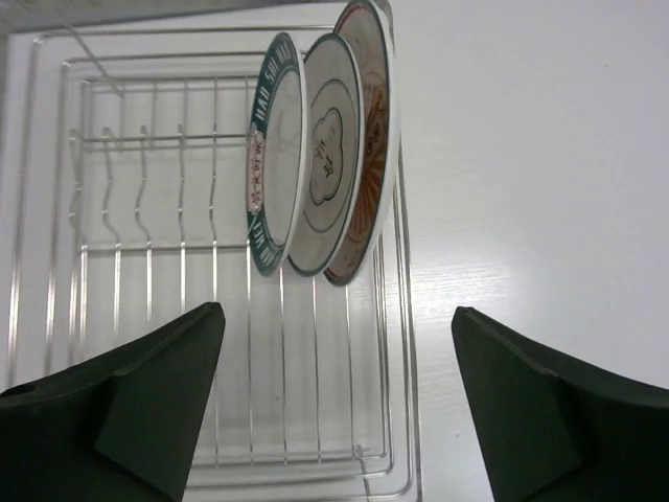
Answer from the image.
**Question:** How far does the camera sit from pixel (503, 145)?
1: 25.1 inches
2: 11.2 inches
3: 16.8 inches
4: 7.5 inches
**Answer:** 3: 16.8 inches

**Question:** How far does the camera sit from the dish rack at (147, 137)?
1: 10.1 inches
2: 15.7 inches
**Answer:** 2: 15.7 inches

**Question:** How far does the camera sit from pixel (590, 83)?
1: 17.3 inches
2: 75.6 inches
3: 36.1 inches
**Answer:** 1: 17.3 inches

